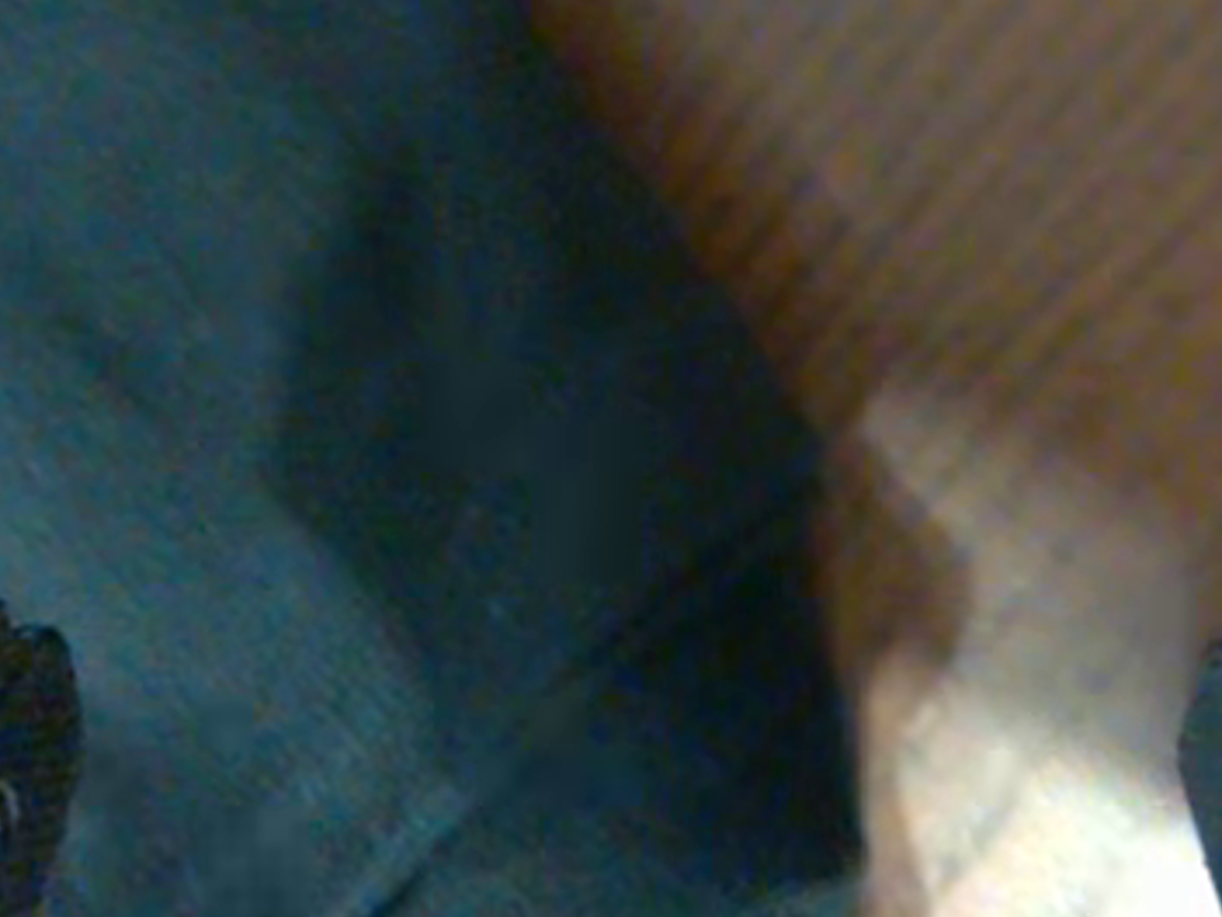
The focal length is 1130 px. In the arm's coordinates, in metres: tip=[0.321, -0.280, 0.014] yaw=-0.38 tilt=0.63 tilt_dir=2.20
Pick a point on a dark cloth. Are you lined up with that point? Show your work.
Dark cloth: at (213, 369)
Spot straight below the gripper: (713, 665)
Offset right in the picture ≈ -0.053 m
Offset up in the picture ≈ 0.026 m
Picture right, in the arm's axes = (cos(yaw), sin(yaw)) = (cos(-0.38), sin(-0.38)) = (0.929, -0.371)
Picture up, in the arm's axes = (-sin(yaw), cos(yaw)) = (0.371, 0.929)
Move = offset right * picture right + offset up * picture up = -0.053 * (0.929, -0.371) + 0.026 * (0.371, 0.929) = (-0.040, 0.044) m
Target = tip + move = (0.321, -0.280) + (-0.040, 0.044) = (0.281, -0.236) m
Length of the move = sqrt((-0.040)^2 + 0.044^2) = 0.059 m
Lined up (within 0.02 m)? 0.059 >= 0.02, so no
